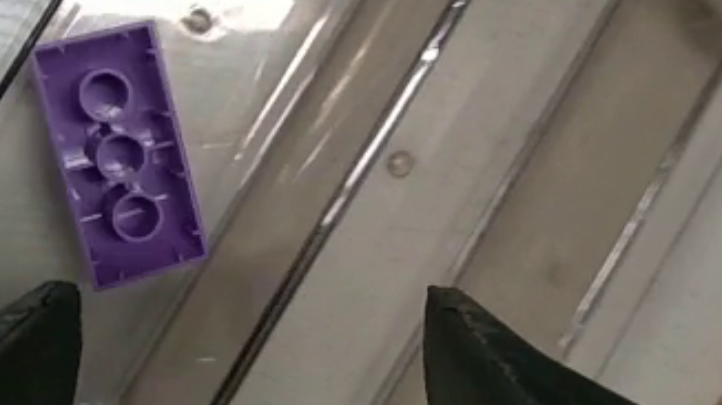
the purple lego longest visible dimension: 6.3 cm
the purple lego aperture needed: 3.1 cm
